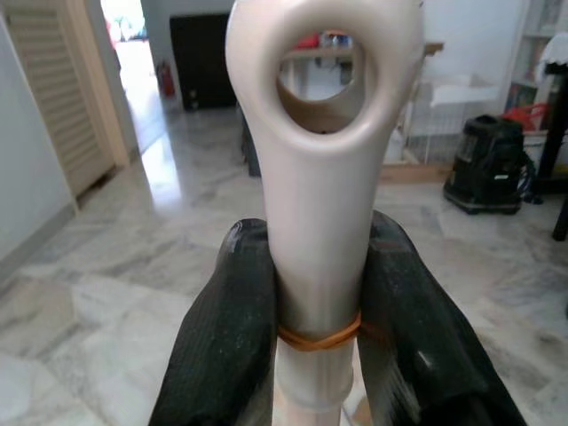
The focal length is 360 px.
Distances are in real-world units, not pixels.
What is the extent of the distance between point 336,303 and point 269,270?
16mm

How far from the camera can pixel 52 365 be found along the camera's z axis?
105.0 cm

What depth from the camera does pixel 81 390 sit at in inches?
38.26

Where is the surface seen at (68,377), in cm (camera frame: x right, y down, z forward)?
(-60.4, 45.9, 100.7)

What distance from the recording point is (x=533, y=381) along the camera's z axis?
36.34 inches

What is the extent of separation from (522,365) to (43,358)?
4.426ft

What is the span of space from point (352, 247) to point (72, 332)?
4.400 feet

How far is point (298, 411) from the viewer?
0.106 meters

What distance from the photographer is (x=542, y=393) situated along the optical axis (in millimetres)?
897

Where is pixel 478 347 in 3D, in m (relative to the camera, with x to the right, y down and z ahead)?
(0.039, 0.027, 0.072)

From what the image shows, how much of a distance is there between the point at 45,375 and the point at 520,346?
133.2cm

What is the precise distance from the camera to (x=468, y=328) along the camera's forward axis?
0.069 metres

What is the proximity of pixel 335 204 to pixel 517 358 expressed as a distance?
46.23 inches

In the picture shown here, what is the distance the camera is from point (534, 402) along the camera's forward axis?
88.0cm

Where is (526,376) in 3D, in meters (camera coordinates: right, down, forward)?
(0.623, 0.424, 0.933)

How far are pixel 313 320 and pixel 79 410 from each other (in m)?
1.111

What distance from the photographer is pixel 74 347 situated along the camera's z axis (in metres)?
1.101

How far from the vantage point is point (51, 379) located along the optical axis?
100.8 cm
